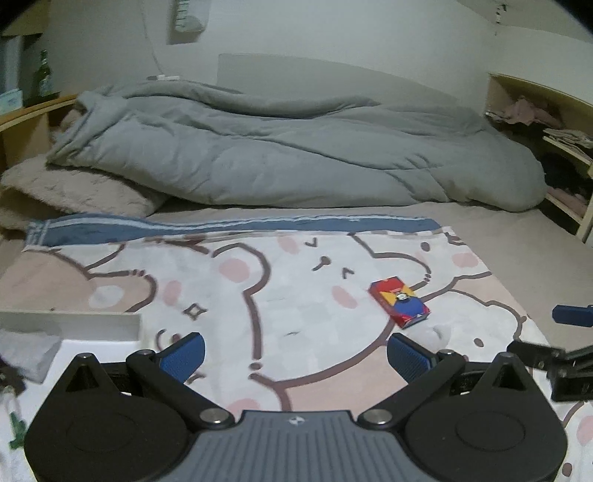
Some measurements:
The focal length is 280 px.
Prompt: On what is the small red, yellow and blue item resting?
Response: It is resting on the cartoon-patterned cloth.

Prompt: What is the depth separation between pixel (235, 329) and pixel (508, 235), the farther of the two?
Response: 33.1 cm

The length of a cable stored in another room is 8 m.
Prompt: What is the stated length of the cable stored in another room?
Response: 8 m.

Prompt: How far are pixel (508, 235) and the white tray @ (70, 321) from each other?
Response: 105.5 cm

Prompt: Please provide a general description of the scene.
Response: The photograph shows a bedroom in which a bed is covered by a cartoon-patterned cloth, with a rumpled grey duvet towards the headboard. Black gripper parts with blue pads are visible in the foreground, and shelves stand on either side of the bed.

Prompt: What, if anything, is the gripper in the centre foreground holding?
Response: Nothing.

